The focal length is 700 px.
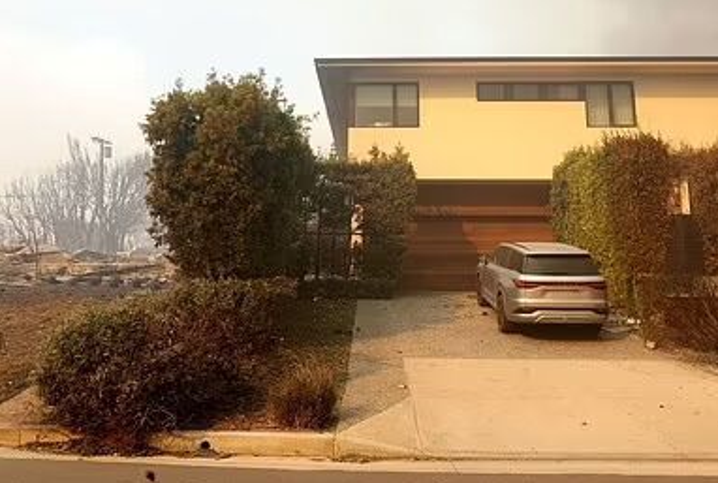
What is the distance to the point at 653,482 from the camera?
652 cm

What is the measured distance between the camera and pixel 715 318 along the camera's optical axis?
1214 cm

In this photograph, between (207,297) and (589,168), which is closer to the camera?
(207,297)

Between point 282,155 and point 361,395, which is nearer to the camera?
point 361,395

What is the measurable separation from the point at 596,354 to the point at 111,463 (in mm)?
8343

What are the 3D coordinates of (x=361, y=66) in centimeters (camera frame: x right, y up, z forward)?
(7, 560, 2234)

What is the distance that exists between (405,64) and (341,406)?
1567cm

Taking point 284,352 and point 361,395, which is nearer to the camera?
point 361,395

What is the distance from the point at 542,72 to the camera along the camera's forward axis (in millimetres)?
22849

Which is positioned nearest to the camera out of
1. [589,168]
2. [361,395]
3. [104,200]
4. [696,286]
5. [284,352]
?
[361,395]

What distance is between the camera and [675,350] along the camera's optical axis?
12.6m

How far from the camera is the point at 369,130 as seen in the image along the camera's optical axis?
2235cm

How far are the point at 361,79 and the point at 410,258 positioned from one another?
6199 millimetres

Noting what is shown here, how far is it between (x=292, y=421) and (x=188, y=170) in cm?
473

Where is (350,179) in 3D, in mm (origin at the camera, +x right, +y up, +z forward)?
(-227, 1560, 17545)

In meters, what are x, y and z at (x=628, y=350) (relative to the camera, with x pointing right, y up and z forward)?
(4.65, -1.87, 12.53)

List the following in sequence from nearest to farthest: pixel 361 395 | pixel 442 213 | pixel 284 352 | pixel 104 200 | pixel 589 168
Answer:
pixel 361 395 → pixel 284 352 → pixel 589 168 → pixel 442 213 → pixel 104 200

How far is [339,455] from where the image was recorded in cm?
734

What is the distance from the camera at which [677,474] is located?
22.3ft

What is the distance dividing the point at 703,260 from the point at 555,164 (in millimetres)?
8666

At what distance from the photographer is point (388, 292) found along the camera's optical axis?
1736 cm

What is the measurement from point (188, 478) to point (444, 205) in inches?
665

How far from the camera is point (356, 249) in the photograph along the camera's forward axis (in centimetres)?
1757
